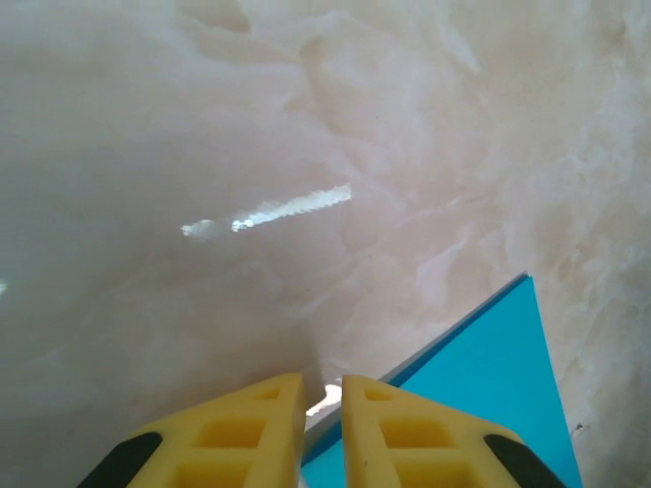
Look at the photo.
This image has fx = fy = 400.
The surface at [45, 263] closer than the surface at [548, 458]? (Y/N)
Y

Distance of the surface at [24, 135] from the lens (centimeters)? Just the number.
6.5

What depth does the camera see the surface at [53, 125] at (centimeters)? Just the number.
6.7

Depth estimate for the surface at [151, 71], please. I need it in centimeters. Just the number.
7.3

Is the surface at [317, 182] less than 4 cm from the camera? (Y/N)
N

Please tell me the depth of the surface at [224, 100] as seen from the camera. I need it in centimeters. Just the number.
8.0

how far apart the surface at [317, 182] and the surface at [224, 100]
I need it in centimeters. Just the number.
2.7

